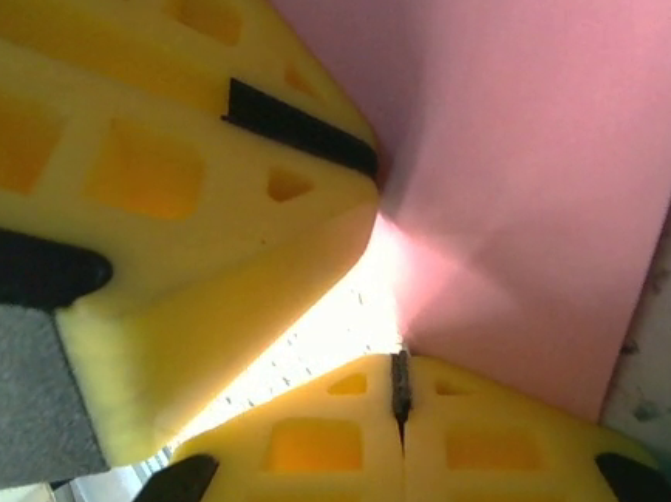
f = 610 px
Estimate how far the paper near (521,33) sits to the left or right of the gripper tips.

11 mm to the right

